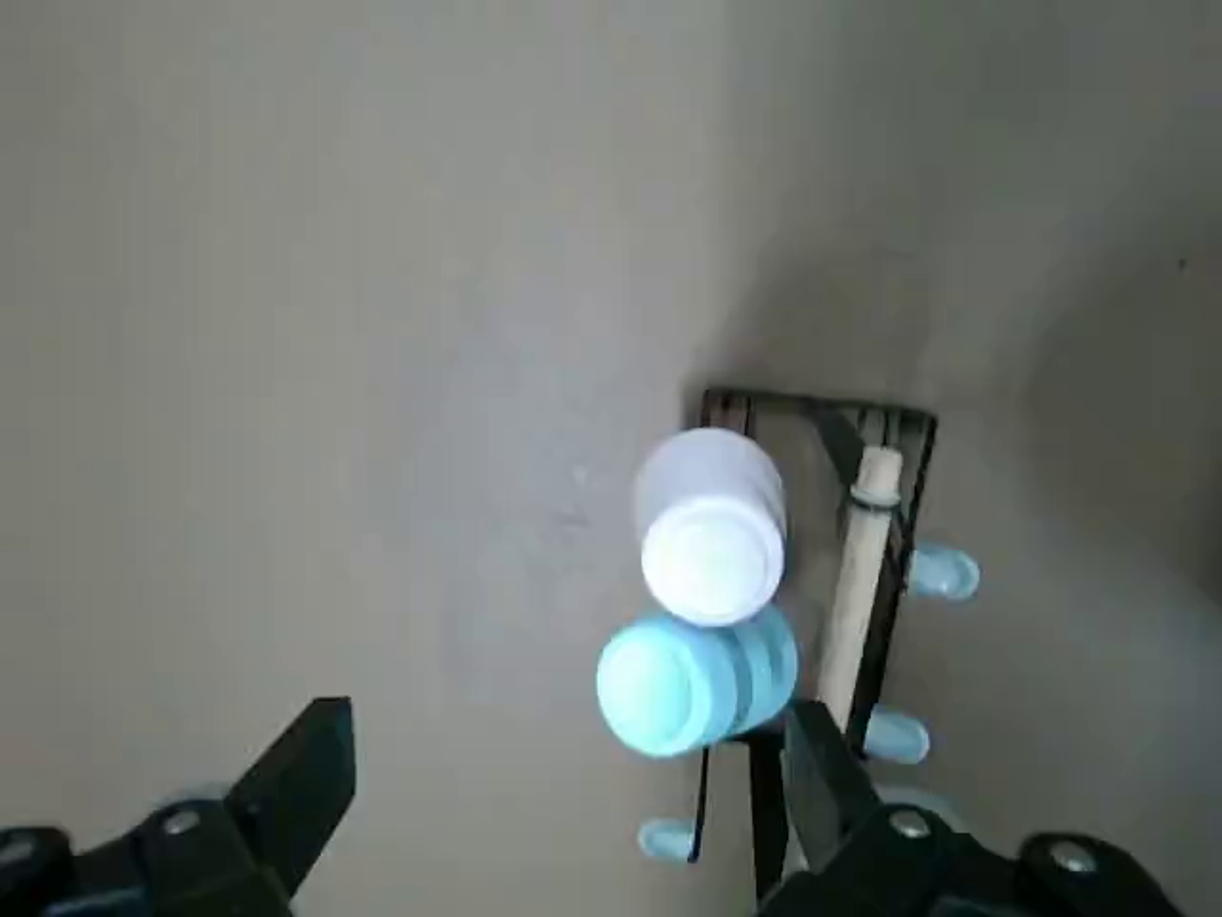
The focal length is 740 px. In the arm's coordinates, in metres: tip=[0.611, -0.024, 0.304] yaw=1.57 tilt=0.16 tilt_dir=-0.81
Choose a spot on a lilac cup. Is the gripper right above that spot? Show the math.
Lilac cup: pixel (713, 522)
Going straight down, the gripper lands at: (645, 498)
Error right in the image ≈ 0.029 m
Error up in the image ≈ 0.000 m
Image right, in the arm's axes = (cos(yaw), sin(yaw)) = (cos(1.57), sin(1.57)) = (0.001, 1.000)
Image up, in the arm's axes = (-sin(yaw), cos(yaw)) = (-1.000, 0.001)
Move = error right × image right + error up × image up = 0.029 × (0.001, 1.000) + 0.000 × (-1.000, 0.001) = (0.000, 0.029) m
Target = tip + move = (0.611, -0.024) + (0.000, 0.029) = (0.611, 0.005) m
Distance to move = √(0.000² + 0.029²) = 0.029 m
Lined up (within 0.02 m)? 0.029 ≥ 0.02, so no
